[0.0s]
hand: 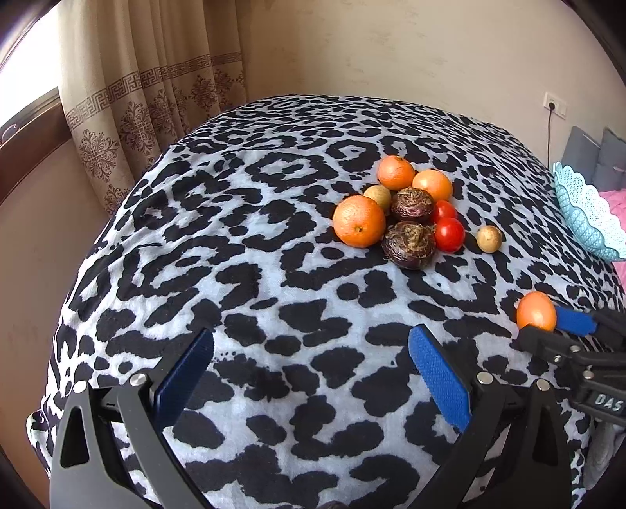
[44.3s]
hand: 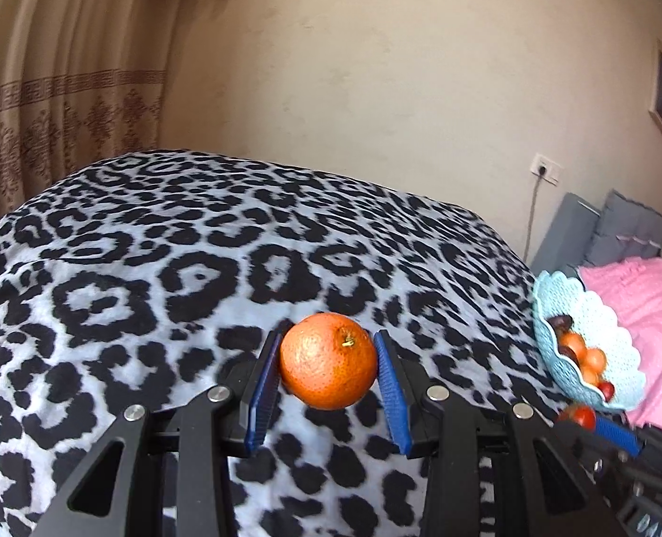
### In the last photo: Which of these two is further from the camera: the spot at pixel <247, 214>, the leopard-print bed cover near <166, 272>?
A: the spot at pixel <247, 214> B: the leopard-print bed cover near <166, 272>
A

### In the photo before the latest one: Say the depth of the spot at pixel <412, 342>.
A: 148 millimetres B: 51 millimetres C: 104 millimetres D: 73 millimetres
C

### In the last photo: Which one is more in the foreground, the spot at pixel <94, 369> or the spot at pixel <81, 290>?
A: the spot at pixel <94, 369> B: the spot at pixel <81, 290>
A

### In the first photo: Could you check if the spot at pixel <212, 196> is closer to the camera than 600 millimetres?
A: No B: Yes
B

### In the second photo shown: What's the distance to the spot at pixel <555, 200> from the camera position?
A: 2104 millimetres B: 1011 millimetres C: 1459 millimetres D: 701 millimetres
B

